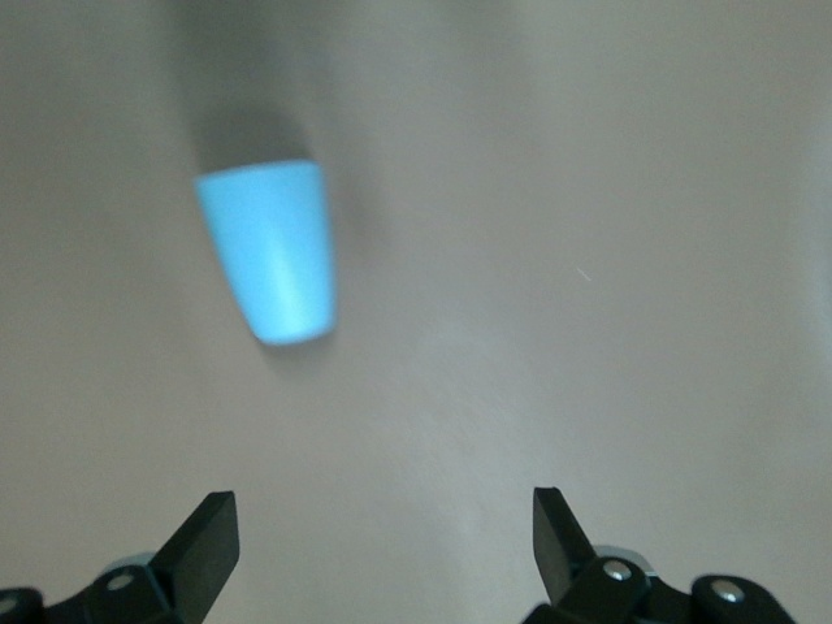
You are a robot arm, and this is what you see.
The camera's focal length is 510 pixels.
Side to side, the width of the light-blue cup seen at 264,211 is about 6.7 centimeters.
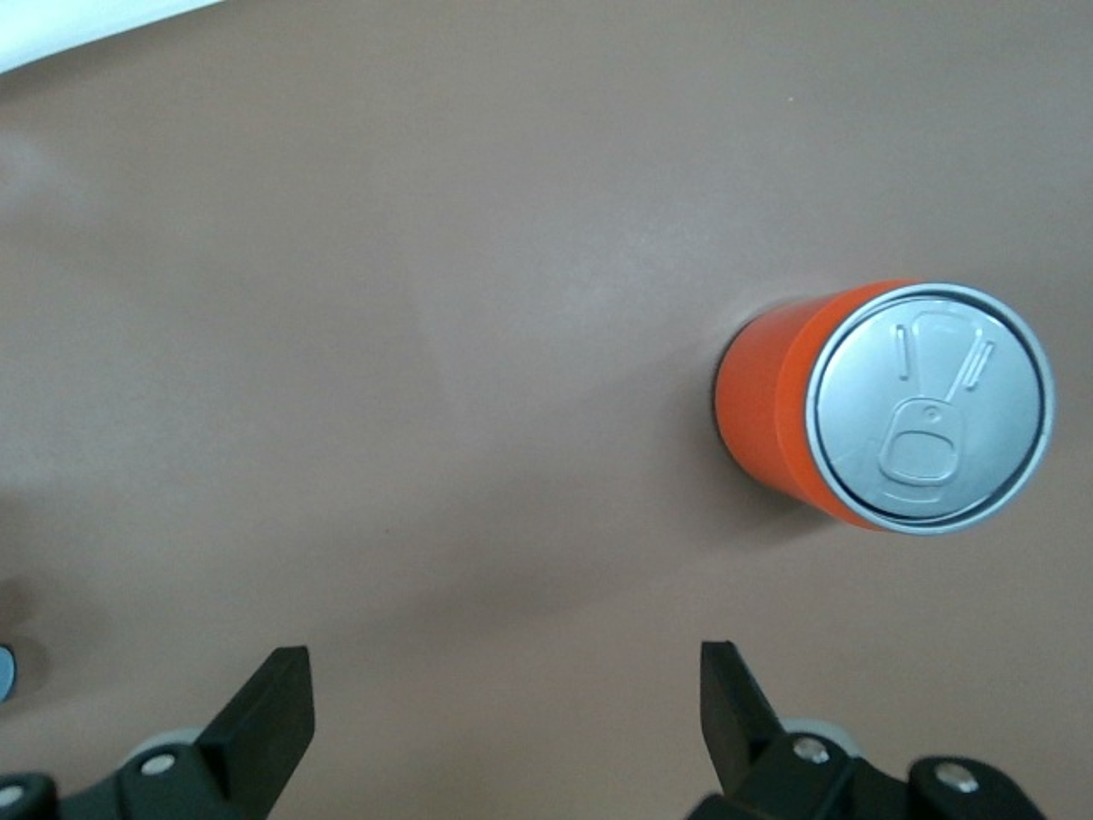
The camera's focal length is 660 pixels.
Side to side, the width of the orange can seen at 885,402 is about 16.2 centimeters.
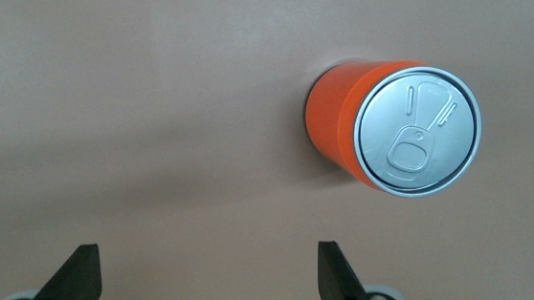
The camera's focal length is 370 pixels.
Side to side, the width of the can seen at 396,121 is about 16.6 centimeters.
